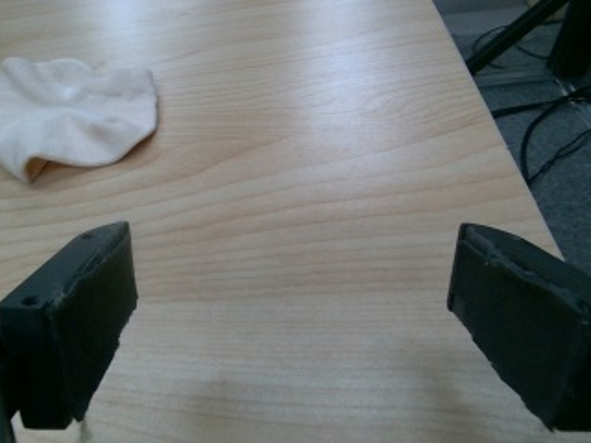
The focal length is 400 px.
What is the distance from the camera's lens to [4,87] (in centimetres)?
23.1

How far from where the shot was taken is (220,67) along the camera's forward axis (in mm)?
237

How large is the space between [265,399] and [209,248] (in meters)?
0.060

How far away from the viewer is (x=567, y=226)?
1152mm

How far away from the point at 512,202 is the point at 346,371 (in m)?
0.089

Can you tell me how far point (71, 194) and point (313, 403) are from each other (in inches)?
5.54

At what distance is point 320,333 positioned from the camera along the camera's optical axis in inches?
4.95

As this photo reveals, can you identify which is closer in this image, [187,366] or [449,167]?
[187,366]

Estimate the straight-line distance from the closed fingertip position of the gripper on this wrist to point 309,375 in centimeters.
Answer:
3.9

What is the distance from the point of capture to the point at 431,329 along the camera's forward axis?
0.124 m

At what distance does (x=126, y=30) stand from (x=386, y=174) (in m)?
0.240

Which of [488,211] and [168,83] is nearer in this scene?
[488,211]

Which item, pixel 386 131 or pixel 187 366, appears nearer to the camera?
pixel 187 366

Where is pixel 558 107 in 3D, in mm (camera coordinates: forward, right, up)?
(1478, 913, 397)

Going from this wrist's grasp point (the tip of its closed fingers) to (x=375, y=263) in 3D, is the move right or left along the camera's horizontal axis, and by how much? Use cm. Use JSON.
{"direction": "right", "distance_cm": 2.9}

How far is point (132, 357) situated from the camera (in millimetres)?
125

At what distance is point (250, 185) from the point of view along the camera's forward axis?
170 millimetres

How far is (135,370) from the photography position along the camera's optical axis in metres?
0.122

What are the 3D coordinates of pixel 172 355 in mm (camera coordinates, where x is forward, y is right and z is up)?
(124, -39, -42)

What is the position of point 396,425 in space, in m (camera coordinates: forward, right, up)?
(0.108, 0.026, -0.054)

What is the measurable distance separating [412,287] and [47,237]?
14.6 cm

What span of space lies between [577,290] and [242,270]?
0.324ft

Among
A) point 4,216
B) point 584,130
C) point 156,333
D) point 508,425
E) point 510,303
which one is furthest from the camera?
point 584,130

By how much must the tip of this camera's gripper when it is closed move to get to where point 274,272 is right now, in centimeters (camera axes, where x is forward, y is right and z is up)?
(2.9, -0.6, -1.1)

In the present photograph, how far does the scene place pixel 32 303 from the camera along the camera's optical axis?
0.062m

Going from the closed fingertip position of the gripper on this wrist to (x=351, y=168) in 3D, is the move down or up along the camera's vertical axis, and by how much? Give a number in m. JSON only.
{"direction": "up", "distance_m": 0.028}

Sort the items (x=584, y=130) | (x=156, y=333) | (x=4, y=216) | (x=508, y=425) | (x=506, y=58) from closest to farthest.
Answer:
(x=508, y=425)
(x=156, y=333)
(x=4, y=216)
(x=584, y=130)
(x=506, y=58)
